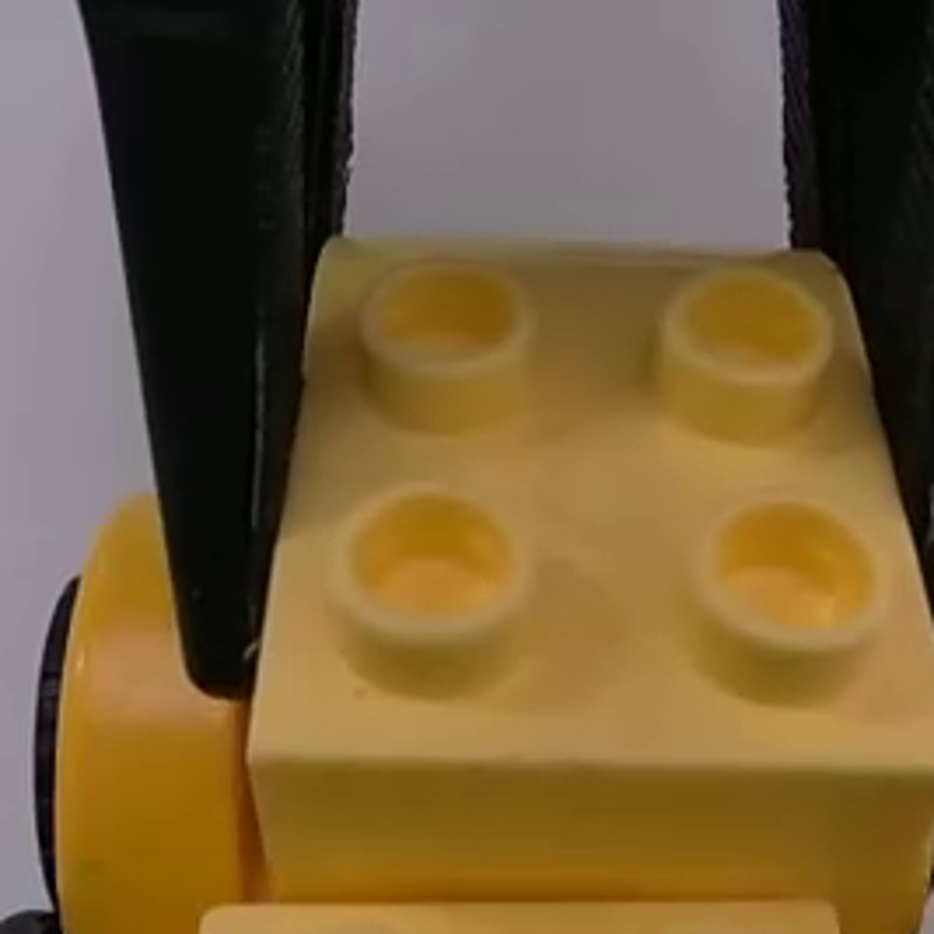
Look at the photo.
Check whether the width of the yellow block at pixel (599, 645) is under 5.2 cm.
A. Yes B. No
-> A.
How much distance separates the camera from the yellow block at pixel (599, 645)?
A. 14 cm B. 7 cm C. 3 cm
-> B.
